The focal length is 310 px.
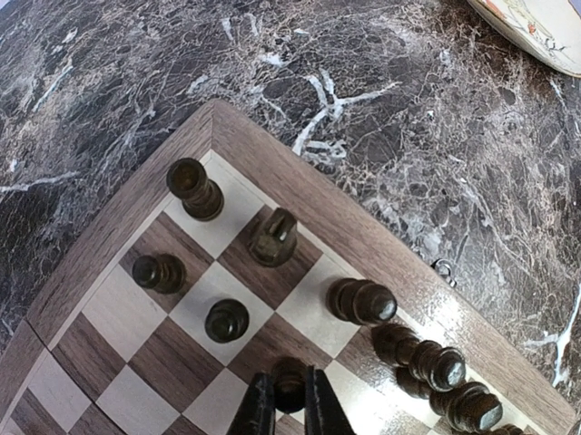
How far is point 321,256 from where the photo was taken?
122 millimetres

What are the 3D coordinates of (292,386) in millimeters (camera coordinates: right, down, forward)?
(3, 48, 80)

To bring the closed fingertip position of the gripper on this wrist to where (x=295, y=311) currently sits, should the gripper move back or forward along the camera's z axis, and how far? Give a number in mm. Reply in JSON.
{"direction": "forward", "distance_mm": 25}

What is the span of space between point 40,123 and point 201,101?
116 millimetres

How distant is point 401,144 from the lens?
0.160 meters

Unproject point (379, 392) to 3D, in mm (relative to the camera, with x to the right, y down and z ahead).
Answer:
(40, 72, 111)

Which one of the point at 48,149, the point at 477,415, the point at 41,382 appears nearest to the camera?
the point at 477,415

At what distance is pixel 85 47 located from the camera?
170 millimetres

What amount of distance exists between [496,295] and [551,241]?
0.064 meters

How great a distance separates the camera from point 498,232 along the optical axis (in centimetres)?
15.2

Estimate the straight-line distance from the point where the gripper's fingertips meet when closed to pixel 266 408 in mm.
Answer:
25

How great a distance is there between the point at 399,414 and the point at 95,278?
0.143 metres

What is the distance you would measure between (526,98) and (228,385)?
0.269m

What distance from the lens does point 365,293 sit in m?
0.084

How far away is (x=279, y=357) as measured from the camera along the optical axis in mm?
113

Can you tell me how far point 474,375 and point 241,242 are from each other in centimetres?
12.3

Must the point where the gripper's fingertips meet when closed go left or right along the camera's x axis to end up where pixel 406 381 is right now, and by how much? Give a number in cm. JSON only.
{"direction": "right", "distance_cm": 4.7}

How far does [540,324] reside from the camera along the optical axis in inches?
5.57

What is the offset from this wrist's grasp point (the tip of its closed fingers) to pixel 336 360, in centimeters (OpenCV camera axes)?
(1.9, 0.2, 2.1)

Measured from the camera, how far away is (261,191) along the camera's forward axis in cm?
12.6

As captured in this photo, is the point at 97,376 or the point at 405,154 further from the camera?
the point at 405,154

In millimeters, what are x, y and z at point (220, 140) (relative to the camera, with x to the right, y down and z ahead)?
(-27, -34, 130)

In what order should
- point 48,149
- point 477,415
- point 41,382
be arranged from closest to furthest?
point 477,415, point 41,382, point 48,149

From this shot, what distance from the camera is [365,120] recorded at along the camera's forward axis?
0.162m

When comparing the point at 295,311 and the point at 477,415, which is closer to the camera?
the point at 477,415

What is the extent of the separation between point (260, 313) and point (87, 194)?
11.6 cm

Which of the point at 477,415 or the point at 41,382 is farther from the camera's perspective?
the point at 41,382
